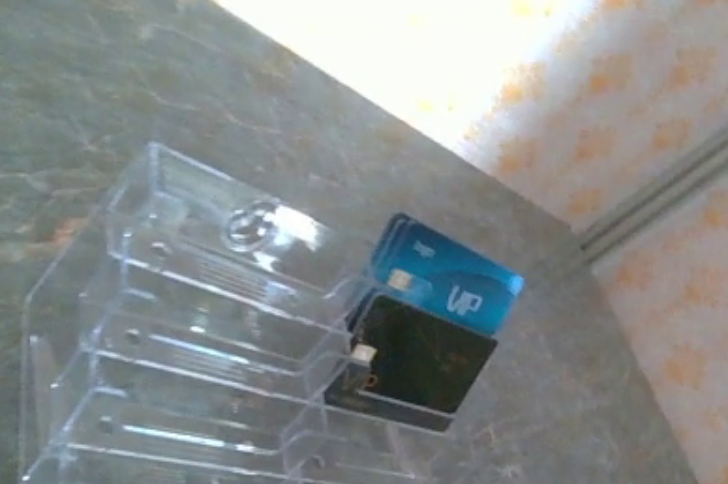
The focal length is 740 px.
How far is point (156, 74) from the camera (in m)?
0.448
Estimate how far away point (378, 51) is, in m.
0.643
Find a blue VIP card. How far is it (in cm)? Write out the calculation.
Pixel: (426, 269)
Opposite edges: (427, 310), (460, 245)
Span in pixels = √((460 - 427)² + (310 - 245)²) = 73 px
Real span ≈ 3.4 cm
Depth = focal length × real span / span in pixels = 740 × 3.4 / 73 = 34.5 cm
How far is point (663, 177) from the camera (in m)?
0.893
